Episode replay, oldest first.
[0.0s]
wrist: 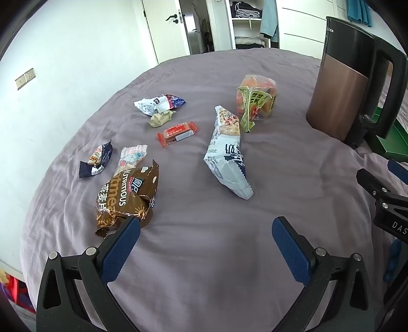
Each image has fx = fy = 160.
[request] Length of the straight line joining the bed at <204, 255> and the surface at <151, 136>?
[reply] About 204 mm apart.
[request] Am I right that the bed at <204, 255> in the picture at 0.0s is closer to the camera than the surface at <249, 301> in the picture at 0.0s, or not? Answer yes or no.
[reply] No.
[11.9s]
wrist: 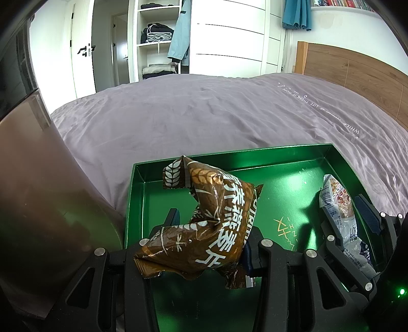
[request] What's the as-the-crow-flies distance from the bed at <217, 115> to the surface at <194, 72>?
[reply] Roughly 1108 mm.
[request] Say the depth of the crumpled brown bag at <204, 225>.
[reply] The crumpled brown bag at <204, 225> sits about 60 mm away.
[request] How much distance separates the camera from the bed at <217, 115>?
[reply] Close to 313 mm.
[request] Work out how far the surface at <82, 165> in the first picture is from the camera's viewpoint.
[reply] It's 187 mm away.
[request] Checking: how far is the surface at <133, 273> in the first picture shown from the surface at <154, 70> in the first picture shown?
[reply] Close to 885 mm.
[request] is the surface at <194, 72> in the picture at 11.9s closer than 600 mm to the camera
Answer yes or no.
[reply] No.
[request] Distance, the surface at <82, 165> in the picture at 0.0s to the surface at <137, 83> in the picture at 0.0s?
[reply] Somewhere around 522 mm.
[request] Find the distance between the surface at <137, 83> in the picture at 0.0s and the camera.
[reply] The depth is 546 mm.
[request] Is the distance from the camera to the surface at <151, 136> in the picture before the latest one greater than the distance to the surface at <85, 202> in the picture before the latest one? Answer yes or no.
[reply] Yes.
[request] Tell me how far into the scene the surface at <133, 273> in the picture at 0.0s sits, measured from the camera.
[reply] Roughly 112 mm from the viewpoint.
